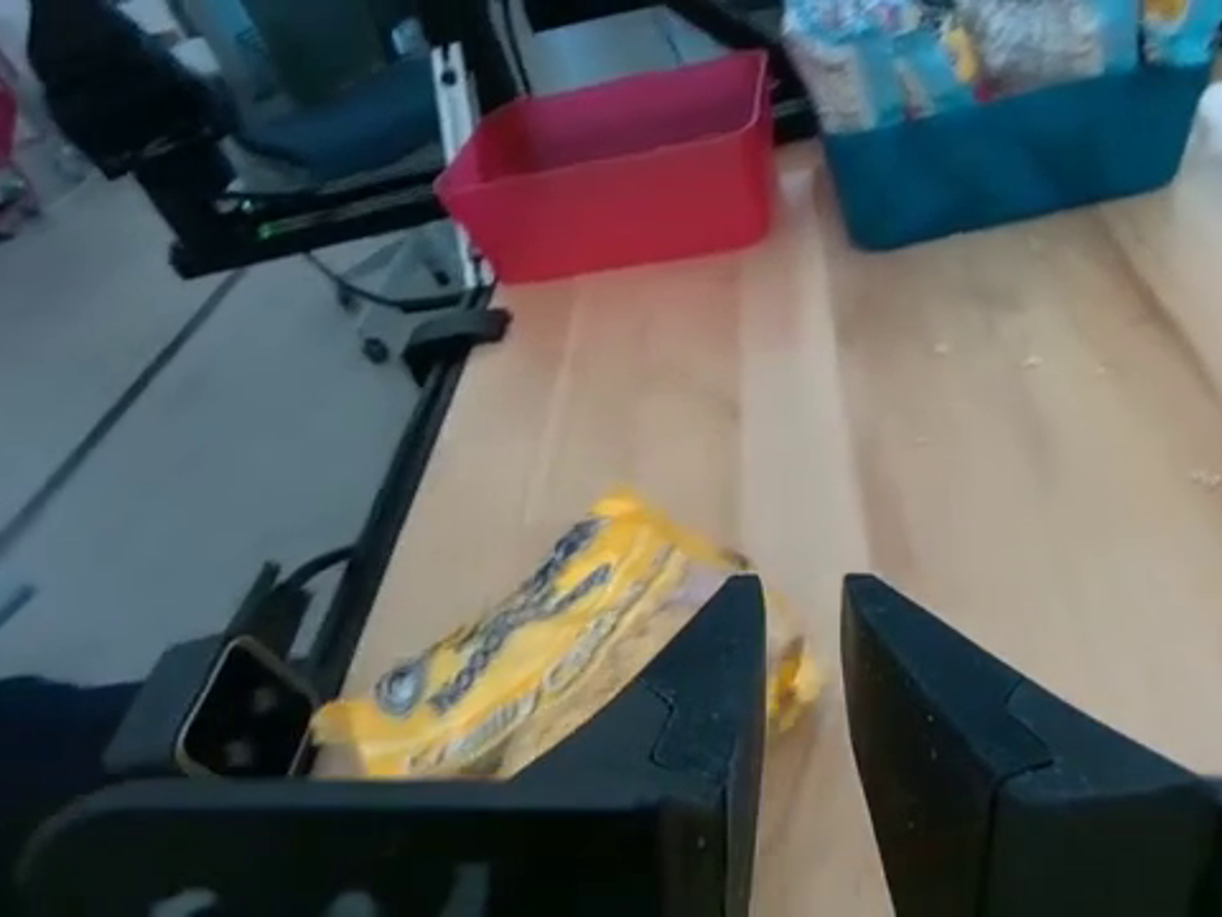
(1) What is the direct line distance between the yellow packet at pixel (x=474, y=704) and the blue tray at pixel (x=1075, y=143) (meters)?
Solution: 0.370 meters
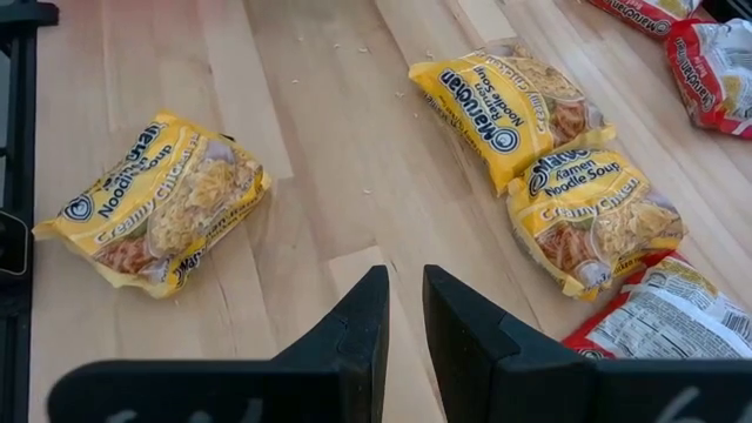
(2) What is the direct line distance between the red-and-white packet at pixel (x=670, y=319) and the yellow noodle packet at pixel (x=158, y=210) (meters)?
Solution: 0.345 meters
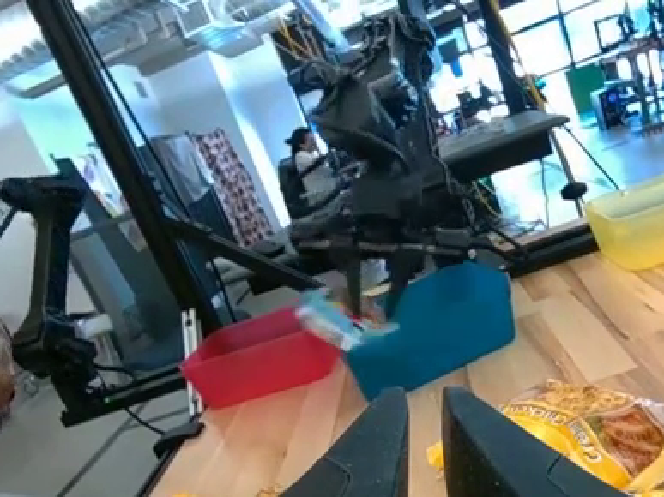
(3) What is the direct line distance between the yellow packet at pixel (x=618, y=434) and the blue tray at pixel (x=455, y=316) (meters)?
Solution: 0.247 meters
